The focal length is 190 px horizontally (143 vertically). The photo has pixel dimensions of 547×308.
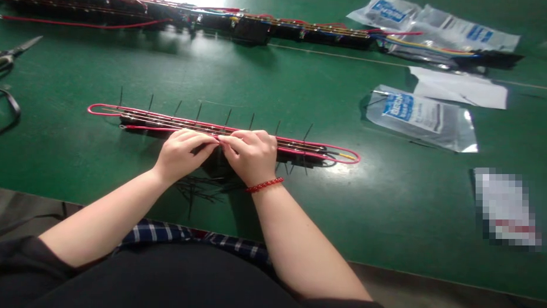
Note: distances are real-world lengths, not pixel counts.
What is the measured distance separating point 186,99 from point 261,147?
232 mm

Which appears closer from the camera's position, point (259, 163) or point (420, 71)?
point (259, 163)

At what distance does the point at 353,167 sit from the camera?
457 millimetres

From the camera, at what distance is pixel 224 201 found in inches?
13.79

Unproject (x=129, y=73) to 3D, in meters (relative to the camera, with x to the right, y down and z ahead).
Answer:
(-0.329, -0.253, 0.344)

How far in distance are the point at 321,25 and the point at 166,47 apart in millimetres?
422

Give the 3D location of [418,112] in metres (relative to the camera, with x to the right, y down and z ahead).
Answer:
(0.292, -0.125, 0.517)

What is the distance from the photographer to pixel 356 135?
1.612ft

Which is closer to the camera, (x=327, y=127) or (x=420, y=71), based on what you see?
(x=327, y=127)

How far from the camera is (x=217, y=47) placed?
0.451m

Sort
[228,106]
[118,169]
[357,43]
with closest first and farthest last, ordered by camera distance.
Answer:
1. [118,169]
2. [228,106]
3. [357,43]

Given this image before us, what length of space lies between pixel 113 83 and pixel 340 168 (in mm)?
553

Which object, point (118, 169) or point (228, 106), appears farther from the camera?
point (228, 106)

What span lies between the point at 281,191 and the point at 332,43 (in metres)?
0.562

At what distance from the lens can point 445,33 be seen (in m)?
0.664

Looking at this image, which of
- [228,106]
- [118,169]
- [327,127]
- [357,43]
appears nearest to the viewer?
[118,169]

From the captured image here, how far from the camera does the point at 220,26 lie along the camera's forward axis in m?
0.465

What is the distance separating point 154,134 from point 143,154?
0.059 m

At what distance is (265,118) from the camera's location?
42.6 centimetres

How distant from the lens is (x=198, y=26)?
1.471 feet

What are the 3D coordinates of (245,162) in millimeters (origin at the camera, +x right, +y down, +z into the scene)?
(-45, 18, 305)

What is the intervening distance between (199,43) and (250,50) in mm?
142

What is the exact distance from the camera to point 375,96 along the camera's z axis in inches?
21.36
